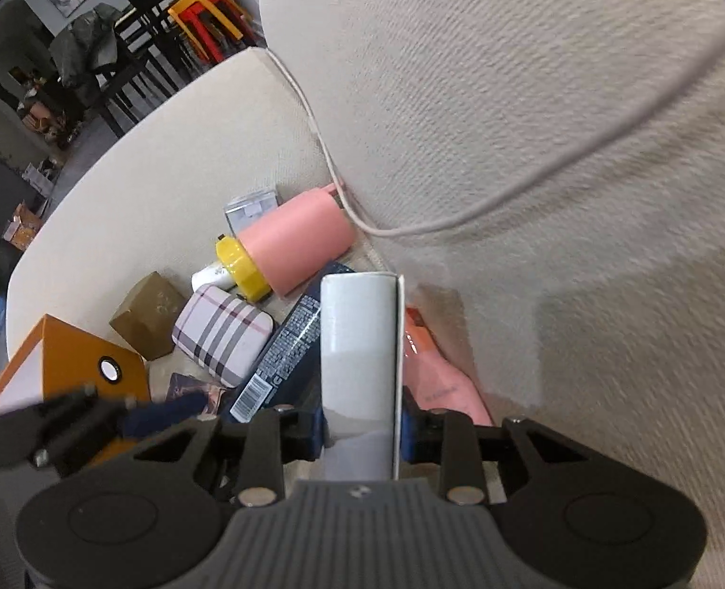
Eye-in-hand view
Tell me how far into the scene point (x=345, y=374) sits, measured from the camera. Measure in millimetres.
104 mm from the camera.
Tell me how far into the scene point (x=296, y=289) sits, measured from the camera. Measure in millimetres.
237 mm from the camera.
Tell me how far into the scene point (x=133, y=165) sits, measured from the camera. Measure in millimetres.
287 mm from the camera.
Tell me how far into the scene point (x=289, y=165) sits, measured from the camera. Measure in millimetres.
268 mm from the camera.
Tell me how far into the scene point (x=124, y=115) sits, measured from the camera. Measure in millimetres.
1924 mm from the camera.
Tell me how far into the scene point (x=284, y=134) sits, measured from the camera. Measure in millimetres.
267 mm from the camera.
